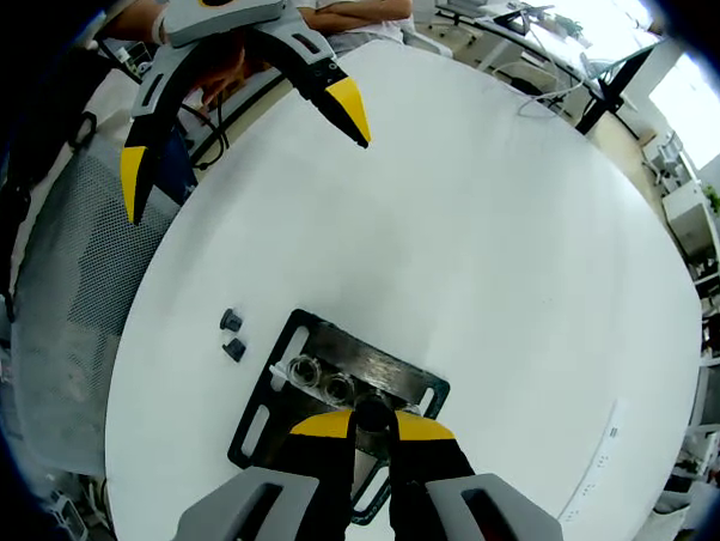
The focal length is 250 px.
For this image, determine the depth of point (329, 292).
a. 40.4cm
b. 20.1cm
b
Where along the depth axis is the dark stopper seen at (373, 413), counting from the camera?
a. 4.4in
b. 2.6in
a
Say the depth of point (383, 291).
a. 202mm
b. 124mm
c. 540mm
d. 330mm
a
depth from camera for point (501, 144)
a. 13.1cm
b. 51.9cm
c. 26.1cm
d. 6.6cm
c
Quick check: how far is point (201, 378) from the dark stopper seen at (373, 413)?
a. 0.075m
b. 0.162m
b
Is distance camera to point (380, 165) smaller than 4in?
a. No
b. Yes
a
